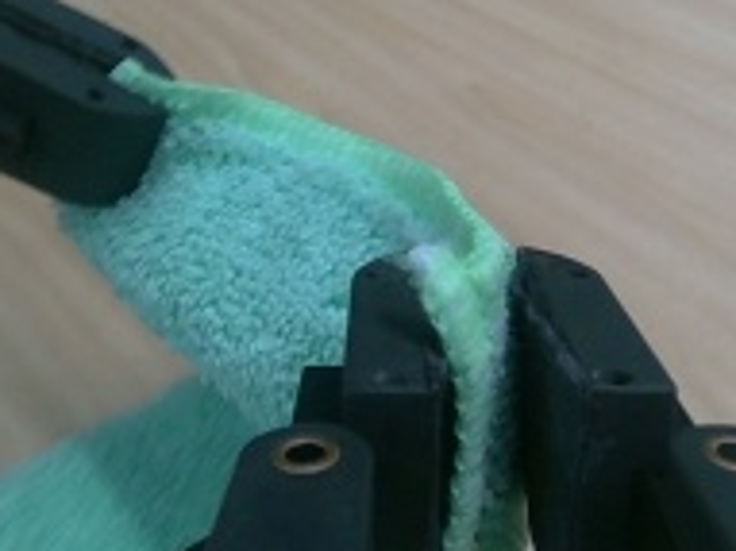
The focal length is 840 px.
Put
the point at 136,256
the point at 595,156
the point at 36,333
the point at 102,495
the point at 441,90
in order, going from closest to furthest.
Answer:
the point at 136,256 < the point at 102,495 < the point at 36,333 < the point at 595,156 < the point at 441,90

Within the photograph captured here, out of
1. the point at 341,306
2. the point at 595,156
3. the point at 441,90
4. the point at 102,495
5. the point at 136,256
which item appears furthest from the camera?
the point at 441,90

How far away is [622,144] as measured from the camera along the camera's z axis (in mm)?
291

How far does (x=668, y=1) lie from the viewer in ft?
1.205

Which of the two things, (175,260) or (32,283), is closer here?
(175,260)

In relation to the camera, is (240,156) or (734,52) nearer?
(240,156)

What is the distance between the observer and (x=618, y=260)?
250 millimetres

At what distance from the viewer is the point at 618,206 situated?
0.267 m

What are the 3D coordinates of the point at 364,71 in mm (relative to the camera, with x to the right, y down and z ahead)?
(-1, -81, 331)

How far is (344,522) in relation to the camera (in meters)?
0.062

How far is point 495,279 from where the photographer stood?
95 mm

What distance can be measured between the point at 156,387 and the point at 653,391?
0.168m

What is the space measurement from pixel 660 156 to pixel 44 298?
0.205m

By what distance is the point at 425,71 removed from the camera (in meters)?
0.330

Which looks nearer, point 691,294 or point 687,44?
point 691,294

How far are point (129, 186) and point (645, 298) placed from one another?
0.518 feet

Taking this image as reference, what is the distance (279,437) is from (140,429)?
0.489 ft

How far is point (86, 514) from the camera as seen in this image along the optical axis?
0.195 m

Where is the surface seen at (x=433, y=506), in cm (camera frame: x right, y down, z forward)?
(0.6, 2.2, 7.9)

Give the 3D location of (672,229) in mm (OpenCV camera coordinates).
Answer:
(95, -15, 258)

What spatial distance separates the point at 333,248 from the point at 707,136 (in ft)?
0.746

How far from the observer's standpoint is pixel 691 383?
21.5 centimetres

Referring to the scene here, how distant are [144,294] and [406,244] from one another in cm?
4.6
